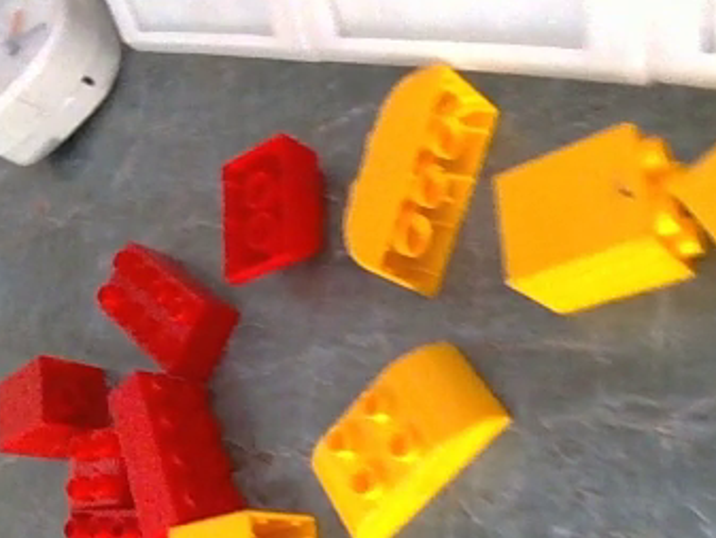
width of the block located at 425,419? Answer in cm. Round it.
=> Around 4 cm.
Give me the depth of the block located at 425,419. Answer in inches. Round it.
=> Around 9 in.
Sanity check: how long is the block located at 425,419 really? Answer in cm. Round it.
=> Around 6 cm.
